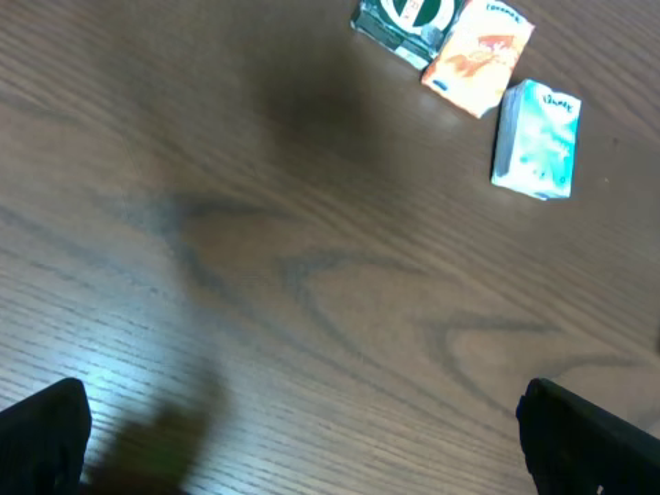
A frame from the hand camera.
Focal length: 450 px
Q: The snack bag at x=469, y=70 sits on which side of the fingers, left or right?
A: Right
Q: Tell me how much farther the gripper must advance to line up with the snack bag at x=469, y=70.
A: 25.3 centimeters
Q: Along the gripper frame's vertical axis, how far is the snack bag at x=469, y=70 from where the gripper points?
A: 4.8 centimeters up
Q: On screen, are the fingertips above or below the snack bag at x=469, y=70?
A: Below
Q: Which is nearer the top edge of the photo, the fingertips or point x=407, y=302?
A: Point x=407, y=302
